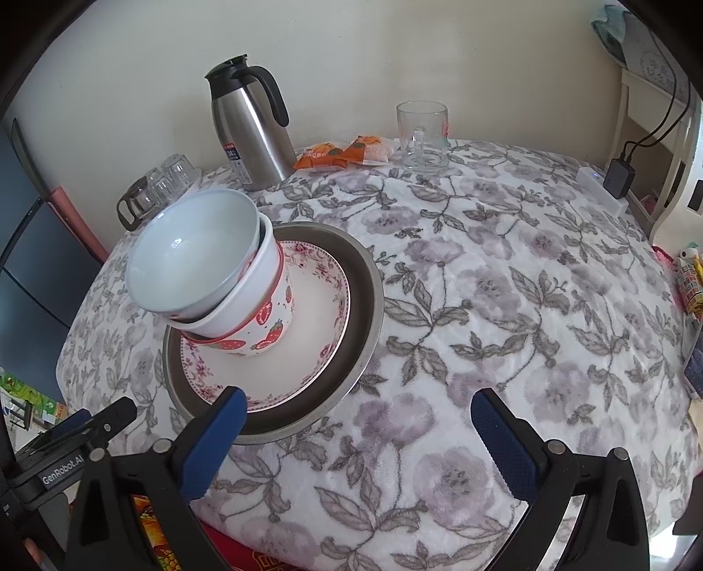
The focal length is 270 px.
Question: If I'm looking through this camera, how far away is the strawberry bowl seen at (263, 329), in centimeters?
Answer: Around 19.8 cm.

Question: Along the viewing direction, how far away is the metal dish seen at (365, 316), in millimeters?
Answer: Around 215 mm.

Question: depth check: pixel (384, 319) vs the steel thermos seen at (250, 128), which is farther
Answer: The steel thermos seen at (250, 128).

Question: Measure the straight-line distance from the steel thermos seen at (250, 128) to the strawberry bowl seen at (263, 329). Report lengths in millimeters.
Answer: Around 395 mm.

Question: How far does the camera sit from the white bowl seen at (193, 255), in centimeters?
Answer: Around 18.5 cm.

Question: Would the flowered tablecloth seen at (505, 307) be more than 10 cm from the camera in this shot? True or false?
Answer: True.

